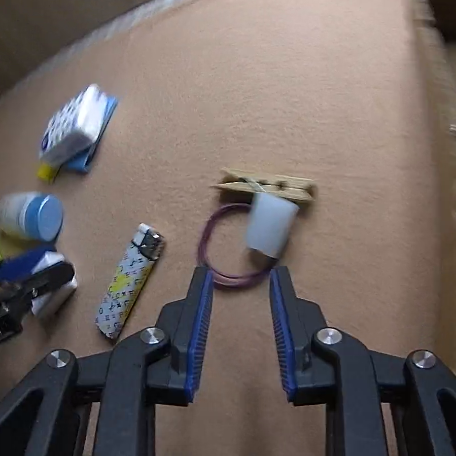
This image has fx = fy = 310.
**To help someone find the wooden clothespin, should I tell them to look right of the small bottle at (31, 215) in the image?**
yes

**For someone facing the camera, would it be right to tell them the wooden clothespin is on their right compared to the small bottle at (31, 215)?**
no

